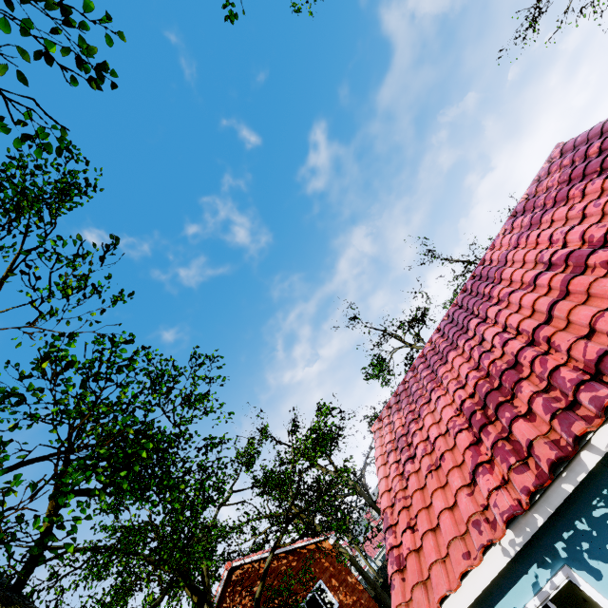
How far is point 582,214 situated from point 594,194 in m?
0.51

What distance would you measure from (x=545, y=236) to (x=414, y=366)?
5380 mm

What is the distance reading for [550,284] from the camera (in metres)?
5.88

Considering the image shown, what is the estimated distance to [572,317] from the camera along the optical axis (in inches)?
195

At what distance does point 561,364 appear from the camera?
473 centimetres

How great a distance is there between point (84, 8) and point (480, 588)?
10.3m

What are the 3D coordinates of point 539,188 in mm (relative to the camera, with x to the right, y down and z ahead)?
(6490, -3186, 8391)

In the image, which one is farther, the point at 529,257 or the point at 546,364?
the point at 529,257

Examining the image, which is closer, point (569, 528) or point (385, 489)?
point (569, 528)

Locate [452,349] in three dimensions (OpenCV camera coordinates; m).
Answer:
(4.07, 1.23, 8.31)

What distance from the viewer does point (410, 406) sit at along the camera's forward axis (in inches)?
353

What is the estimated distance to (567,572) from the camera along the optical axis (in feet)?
14.1

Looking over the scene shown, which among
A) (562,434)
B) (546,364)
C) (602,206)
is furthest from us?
(602,206)

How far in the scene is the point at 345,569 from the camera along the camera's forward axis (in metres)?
17.2

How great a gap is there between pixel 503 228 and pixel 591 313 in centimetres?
561

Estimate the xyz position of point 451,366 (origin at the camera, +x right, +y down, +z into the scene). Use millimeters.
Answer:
(3842, 1618, 7906)

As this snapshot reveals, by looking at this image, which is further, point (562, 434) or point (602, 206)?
point (602, 206)

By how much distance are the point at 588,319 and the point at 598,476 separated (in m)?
2.20

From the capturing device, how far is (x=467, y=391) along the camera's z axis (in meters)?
6.70

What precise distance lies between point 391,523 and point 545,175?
995 cm

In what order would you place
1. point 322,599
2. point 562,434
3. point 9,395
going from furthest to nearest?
point 322,599 → point 562,434 → point 9,395

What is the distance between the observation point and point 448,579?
4.69 m

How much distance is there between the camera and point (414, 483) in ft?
22.0
